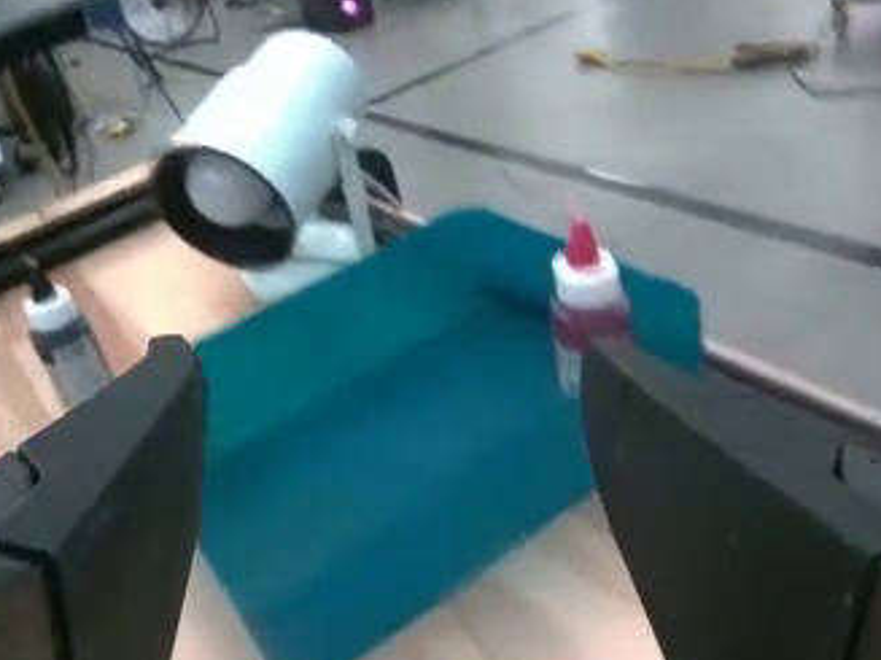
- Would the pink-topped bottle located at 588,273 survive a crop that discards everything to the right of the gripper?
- No.
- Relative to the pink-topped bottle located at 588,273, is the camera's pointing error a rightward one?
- No.
